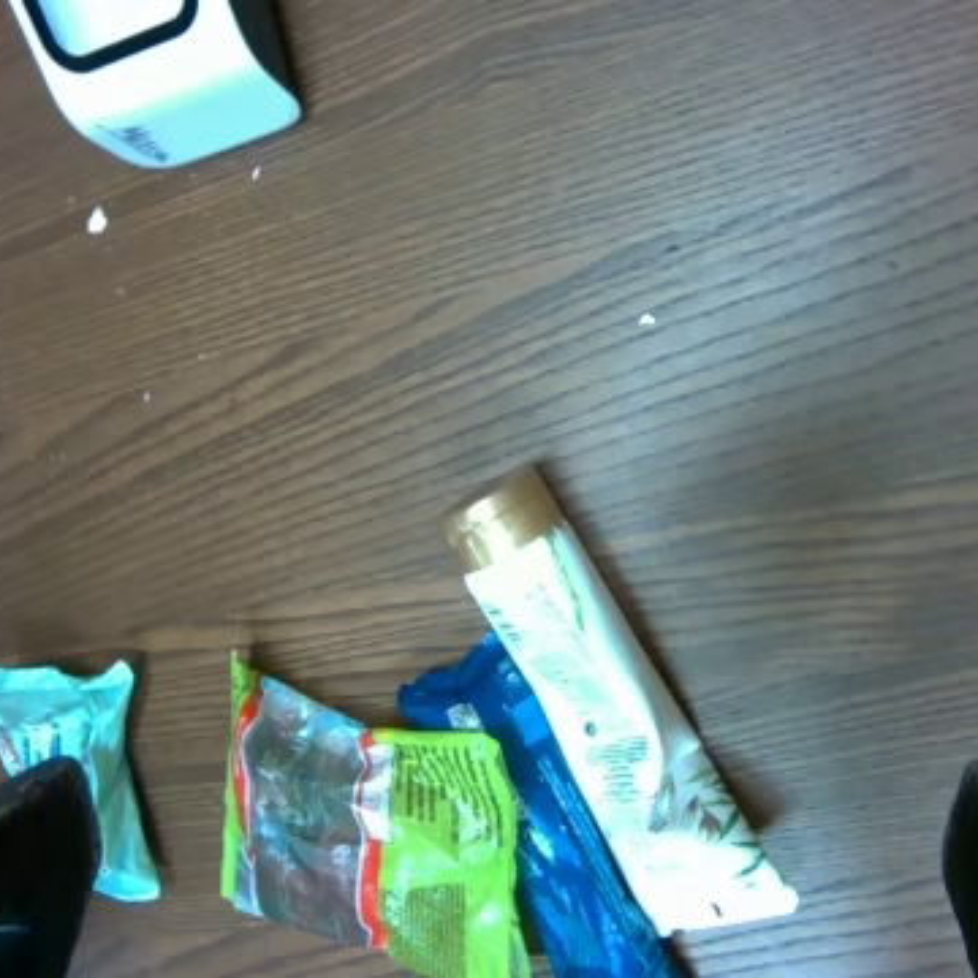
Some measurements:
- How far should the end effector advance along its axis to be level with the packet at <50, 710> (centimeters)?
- 27.3 centimeters
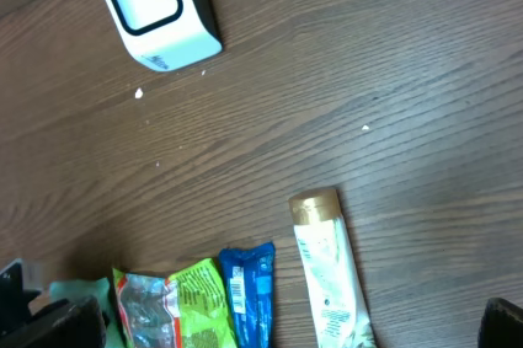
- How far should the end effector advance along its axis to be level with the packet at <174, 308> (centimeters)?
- 28.4 centimeters
